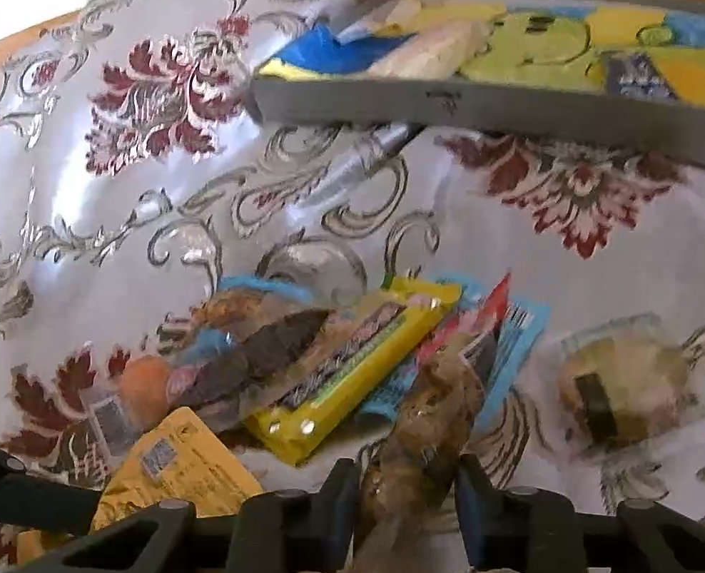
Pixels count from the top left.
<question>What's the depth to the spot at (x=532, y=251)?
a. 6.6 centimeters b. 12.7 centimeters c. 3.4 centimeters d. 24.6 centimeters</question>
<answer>d. 24.6 centimeters</answer>
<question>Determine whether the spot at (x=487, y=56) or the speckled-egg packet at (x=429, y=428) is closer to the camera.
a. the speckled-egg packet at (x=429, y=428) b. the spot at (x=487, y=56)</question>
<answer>a. the speckled-egg packet at (x=429, y=428)</answer>
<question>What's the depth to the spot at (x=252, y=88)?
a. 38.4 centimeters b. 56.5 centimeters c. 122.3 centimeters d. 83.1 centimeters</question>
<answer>a. 38.4 centimeters</answer>
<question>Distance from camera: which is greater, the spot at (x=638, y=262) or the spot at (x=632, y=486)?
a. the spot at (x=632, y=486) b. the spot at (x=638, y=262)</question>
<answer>b. the spot at (x=638, y=262)</answer>
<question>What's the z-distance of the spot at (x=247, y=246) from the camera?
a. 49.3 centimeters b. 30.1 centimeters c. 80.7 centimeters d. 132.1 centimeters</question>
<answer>b. 30.1 centimeters</answer>
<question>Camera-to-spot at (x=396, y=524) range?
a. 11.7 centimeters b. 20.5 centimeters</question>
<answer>a. 11.7 centimeters</answer>
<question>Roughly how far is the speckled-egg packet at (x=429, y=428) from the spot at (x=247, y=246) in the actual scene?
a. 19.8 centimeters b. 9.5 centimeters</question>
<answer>a. 19.8 centimeters</answer>
